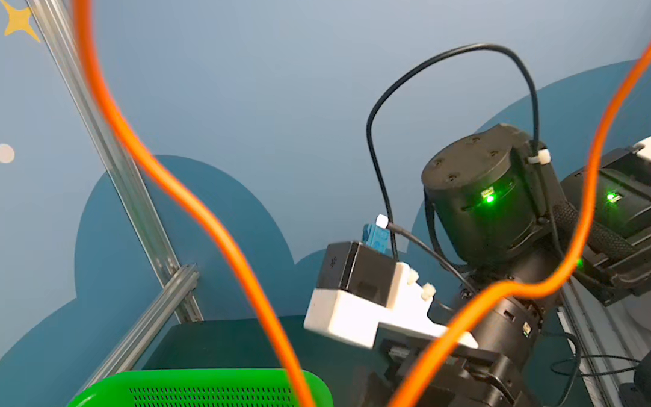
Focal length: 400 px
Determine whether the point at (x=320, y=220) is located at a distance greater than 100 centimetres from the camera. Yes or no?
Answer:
no
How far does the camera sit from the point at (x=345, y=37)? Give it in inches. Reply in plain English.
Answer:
From the viewpoint of this photo, the point at (x=345, y=37) is 23 inches away.
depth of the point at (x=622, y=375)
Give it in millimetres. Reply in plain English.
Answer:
The depth of the point at (x=622, y=375) is 503 millimetres.
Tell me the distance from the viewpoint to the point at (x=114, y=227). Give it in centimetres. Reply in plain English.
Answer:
The point at (x=114, y=227) has a depth from the camera of 72 centimetres.
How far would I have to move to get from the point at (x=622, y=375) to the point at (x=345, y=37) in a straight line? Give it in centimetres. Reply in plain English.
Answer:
The point at (x=622, y=375) and the point at (x=345, y=37) are 56 centimetres apart.
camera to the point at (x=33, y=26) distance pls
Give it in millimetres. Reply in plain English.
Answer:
The z-distance from the camera to the point at (x=33, y=26) is 612 millimetres.
